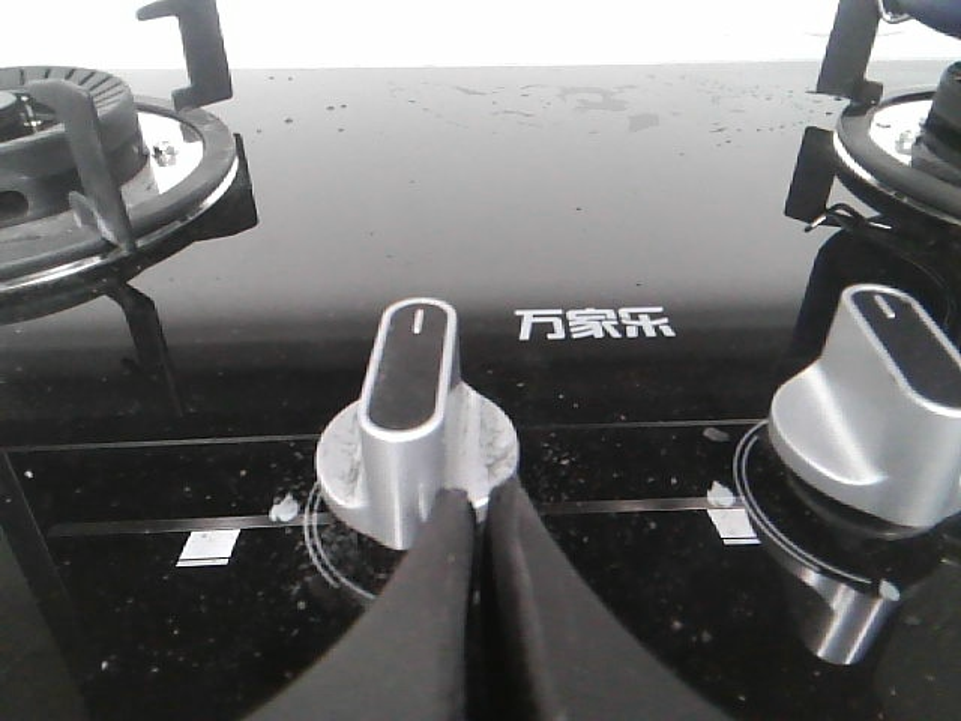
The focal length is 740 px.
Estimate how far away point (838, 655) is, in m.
0.139
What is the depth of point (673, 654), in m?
0.140
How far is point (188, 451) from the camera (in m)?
0.184
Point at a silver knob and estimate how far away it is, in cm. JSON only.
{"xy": [422, 434], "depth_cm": 12.8}
